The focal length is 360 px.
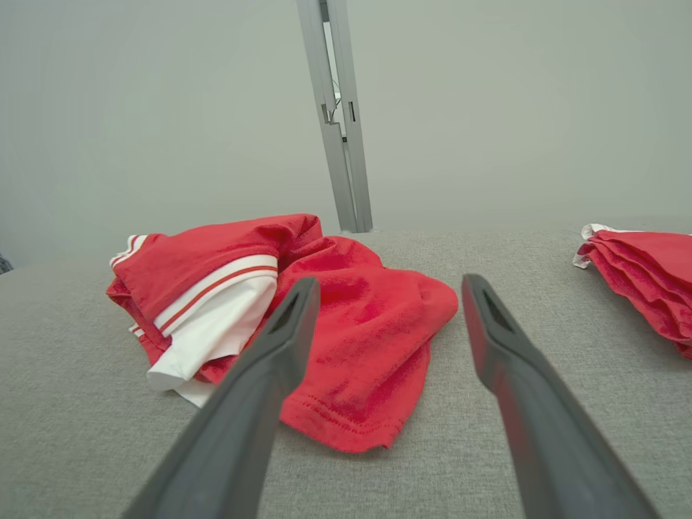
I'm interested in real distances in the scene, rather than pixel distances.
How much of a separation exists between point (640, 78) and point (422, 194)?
1.406 ft

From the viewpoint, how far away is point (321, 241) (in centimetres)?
30.8

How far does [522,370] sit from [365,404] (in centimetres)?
15.3

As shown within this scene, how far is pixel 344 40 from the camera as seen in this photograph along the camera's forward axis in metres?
0.616

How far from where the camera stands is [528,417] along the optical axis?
0.063m

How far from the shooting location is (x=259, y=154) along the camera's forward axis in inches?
29.45

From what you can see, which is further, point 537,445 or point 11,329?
point 11,329

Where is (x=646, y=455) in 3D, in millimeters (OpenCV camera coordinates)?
(162, 106, 173)

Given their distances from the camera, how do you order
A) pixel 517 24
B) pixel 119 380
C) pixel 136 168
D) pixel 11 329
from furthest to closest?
pixel 136 168
pixel 517 24
pixel 11 329
pixel 119 380

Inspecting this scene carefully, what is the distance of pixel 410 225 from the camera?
30.26 inches

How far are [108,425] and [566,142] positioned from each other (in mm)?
764

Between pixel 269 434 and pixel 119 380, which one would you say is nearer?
pixel 269 434

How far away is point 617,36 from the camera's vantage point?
1.745ft

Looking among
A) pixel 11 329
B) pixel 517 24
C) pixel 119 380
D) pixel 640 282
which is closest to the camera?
pixel 640 282

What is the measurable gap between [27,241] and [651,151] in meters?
1.477

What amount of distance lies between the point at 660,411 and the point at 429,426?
138 mm

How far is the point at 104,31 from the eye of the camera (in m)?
0.679

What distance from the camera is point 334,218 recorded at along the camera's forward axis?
791mm

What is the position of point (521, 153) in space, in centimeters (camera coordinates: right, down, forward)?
(33.5, -20.4, 65.2)

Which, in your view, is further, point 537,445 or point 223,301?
point 223,301

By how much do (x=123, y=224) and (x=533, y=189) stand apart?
0.943 meters

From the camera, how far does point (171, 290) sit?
0.279m

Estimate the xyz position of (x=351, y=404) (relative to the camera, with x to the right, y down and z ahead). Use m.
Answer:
(0.003, 0.084, 0.205)
